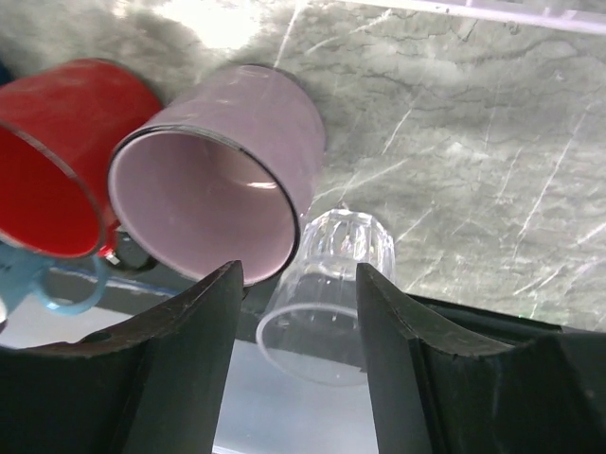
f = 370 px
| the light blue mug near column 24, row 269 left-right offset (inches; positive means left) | 6.8 |
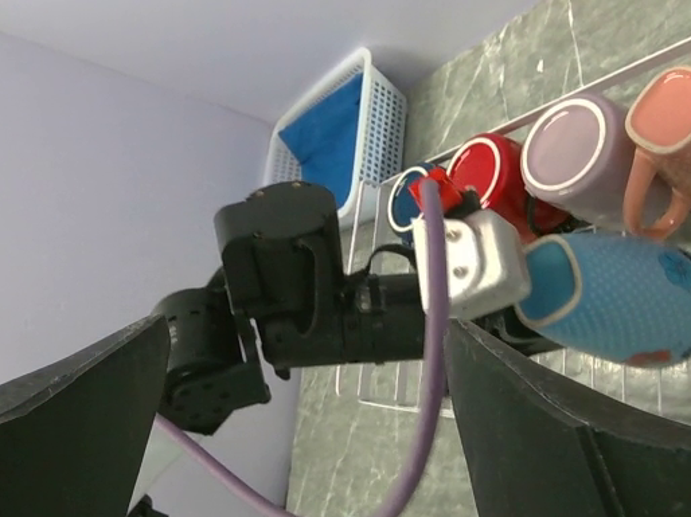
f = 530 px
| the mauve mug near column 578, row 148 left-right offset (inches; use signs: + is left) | -7.4 |
